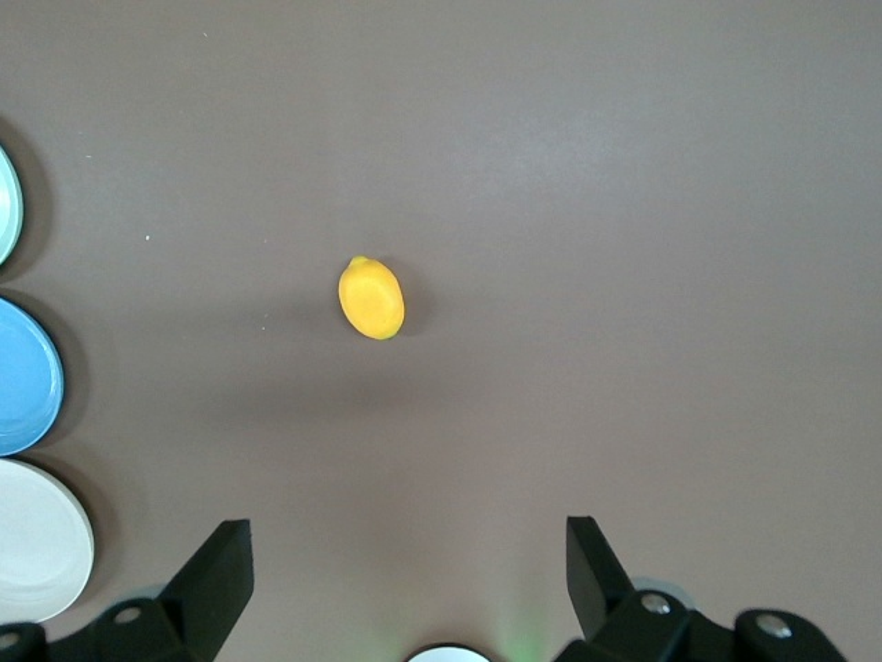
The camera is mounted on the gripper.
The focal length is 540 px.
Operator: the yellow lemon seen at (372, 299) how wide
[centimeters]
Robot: I'd estimate 6.5 cm.
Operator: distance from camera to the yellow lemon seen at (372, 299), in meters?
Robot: Approximately 0.544 m.
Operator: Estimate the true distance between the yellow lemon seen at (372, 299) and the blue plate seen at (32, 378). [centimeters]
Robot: Approximately 41.4 cm.
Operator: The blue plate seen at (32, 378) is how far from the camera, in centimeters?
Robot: Somewhere near 60.7 cm.
